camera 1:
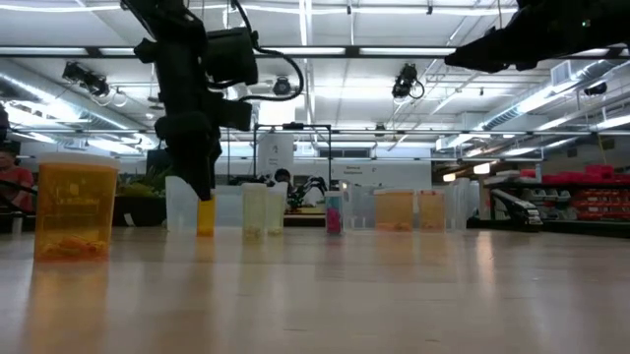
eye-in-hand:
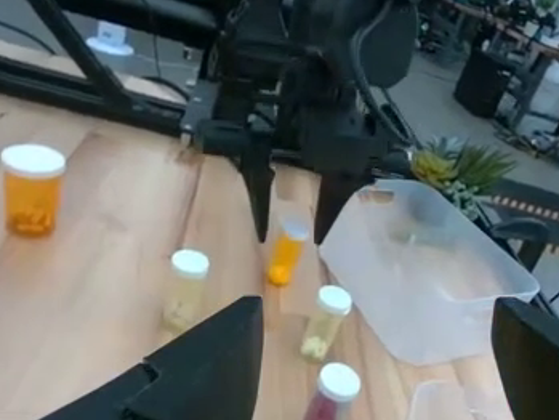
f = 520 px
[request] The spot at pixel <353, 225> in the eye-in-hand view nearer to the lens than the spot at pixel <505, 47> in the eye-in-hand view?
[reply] Yes
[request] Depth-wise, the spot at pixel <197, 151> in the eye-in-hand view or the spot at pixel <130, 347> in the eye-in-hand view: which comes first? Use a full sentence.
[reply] Of the spot at pixel <197, 151> in the eye-in-hand view and the spot at pixel <130, 347> in the eye-in-hand view, the camera is closer to the spot at pixel <130, 347> in the eye-in-hand view.
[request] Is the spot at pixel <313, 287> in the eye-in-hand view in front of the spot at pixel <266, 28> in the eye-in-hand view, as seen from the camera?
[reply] Yes
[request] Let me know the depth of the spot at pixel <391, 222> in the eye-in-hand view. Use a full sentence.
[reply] The distance from the camera to the spot at pixel <391, 222> in the eye-in-hand view is 58.5 cm.
